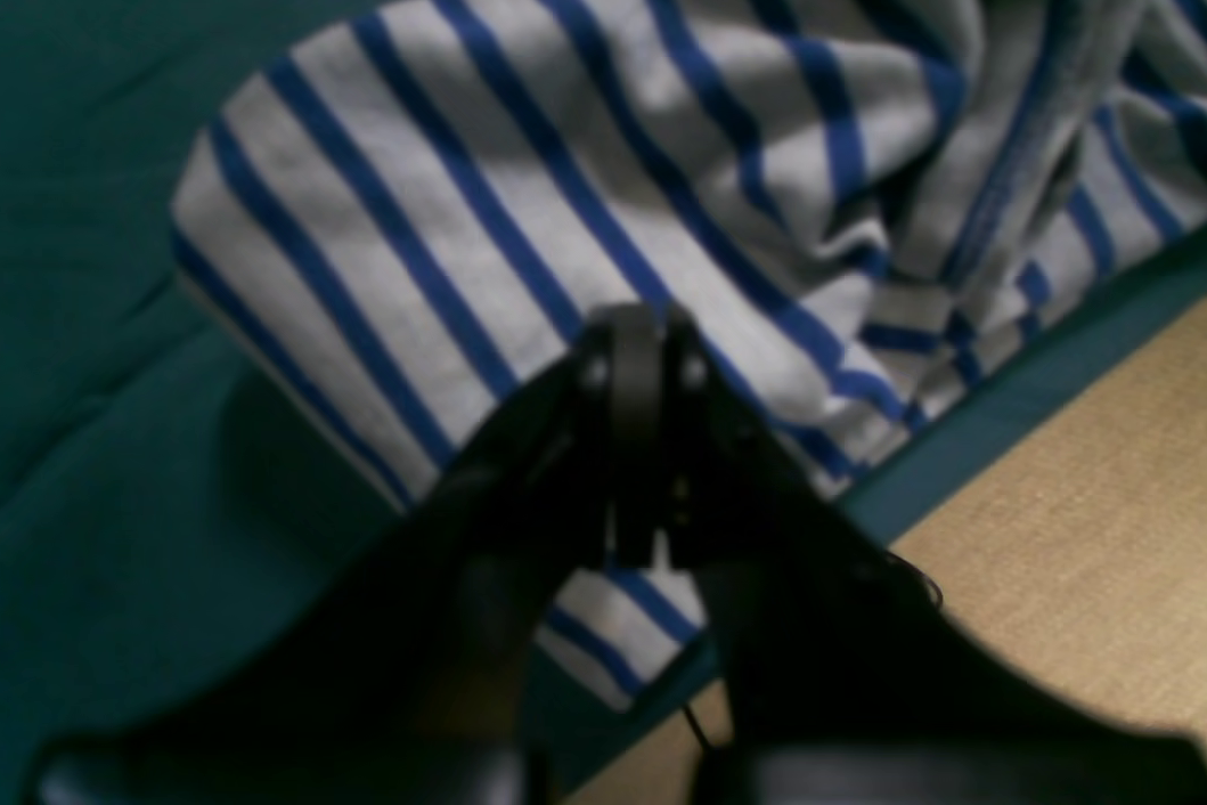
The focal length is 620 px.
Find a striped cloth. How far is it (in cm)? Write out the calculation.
Location: (861, 164)
Endpoints: (176, 246), (1165, 246)
Apparent size = 1165 - 176 = 989 px
Actual size ≈ 20.9 cm
Depth = focal length * actual size / apparent size = 620 * 20.9 / 989 = 13.1 cm
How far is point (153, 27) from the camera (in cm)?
16.3
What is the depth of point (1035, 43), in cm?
13.2
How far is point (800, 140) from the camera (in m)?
0.133
